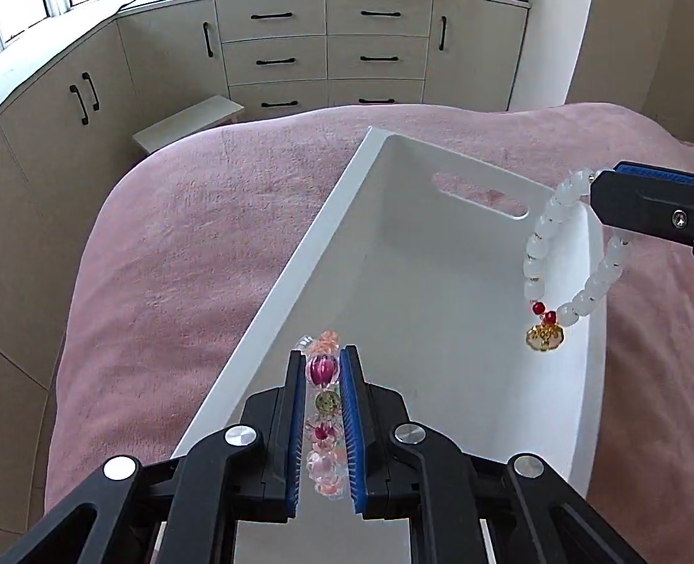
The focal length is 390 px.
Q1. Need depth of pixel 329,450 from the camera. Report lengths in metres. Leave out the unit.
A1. 0.111

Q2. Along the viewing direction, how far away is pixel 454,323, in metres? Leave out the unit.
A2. 0.298

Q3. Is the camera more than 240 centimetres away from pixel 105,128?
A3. No.

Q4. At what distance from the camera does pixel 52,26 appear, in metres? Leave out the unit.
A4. 0.961

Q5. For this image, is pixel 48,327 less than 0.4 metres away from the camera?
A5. No.

